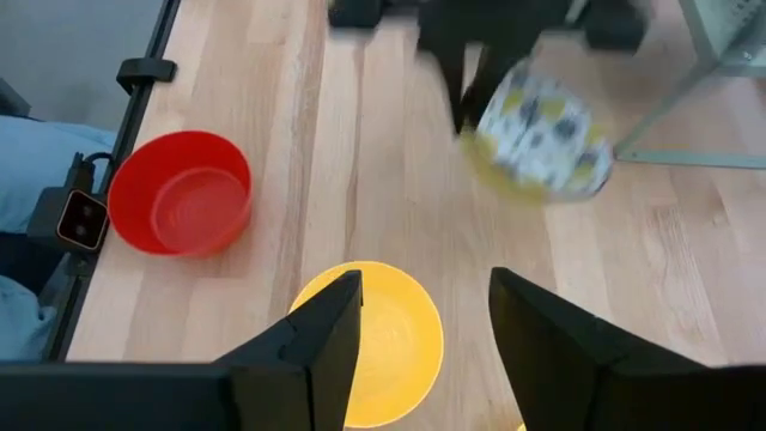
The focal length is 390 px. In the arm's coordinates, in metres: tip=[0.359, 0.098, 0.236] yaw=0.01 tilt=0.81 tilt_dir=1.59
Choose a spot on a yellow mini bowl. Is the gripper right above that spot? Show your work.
Yellow mini bowl: pixel (402, 335)
Going straight down, the gripper lands at: (398, 361)
Error right in the picture ≈ 0.003 m
Error up in the picture ≈ 0.021 m
Picture right, in the arm's axes = (cos(yaw), sin(yaw)) = (cos(0.01), sin(0.01)) = (1.000, 0.010)
Picture up, in the arm's axes = (-sin(yaw), cos(yaw)) = (-0.010, 1.000)
Move = error right × picture right + error up × picture up = 0.003 × (1.000, 0.010) + 0.021 × (-0.010, 1.000) = (0.003, 0.021) m
Target = tip + move = (0.359, 0.098) + (0.003, 0.021) = (0.362, 0.119) m
Distance to move = √(0.003² + 0.021²) = 0.021 m
Lined up (within 0.02 m)? 0.021 ≥ 0.02, so no
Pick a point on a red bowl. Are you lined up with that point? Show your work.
Red bowl: pixel (180, 205)
Going straight down, the gripper lands at: (398, 361)
Error right in the picture ≈ -0.210 m
Error up in the picture ≈ 0.139 m
Picture right, in the arm's axes = (cos(yaw), sin(yaw)) = (cos(0.01), sin(0.01)) = (1.000, 0.010)
Picture up, in the arm's axes = (-sin(yaw), cos(yaw)) = (-0.010, 1.000)
Move = error right × picture right + error up × picture up = -0.210 × (1.000, 0.010) + 0.139 × (-0.010, 1.000) = (-0.211, 0.137) m
Target = tip + move = (0.359, 0.098) + (-0.211, 0.137) = (0.148, 0.235) m
Distance to move = √((-0.211)² + 0.137²) = 0.252 m
Lined up (within 0.02 m)? 0.252 ≥ 0.02, so no
